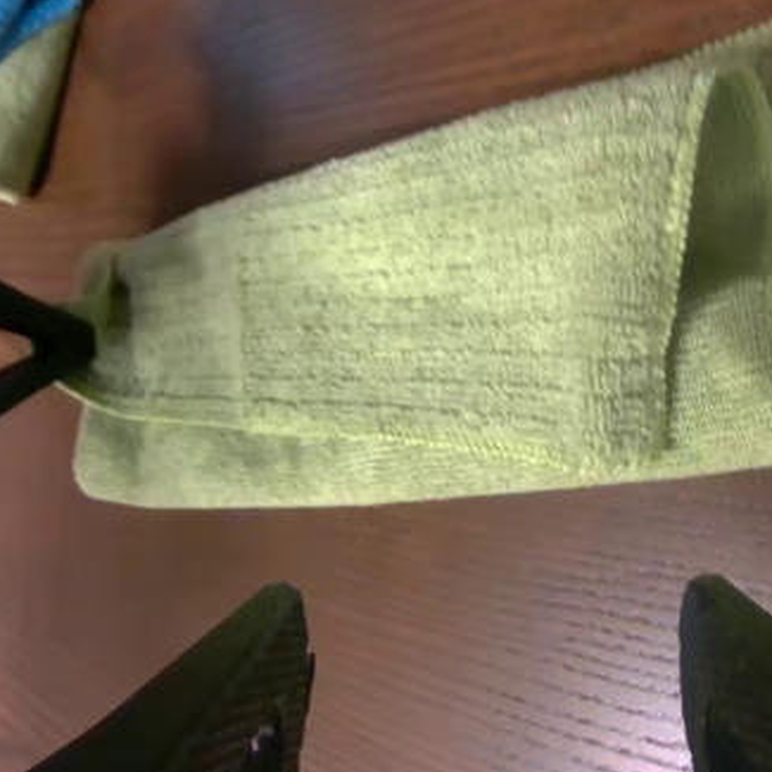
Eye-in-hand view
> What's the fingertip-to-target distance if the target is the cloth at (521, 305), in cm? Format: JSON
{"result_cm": 9.7}
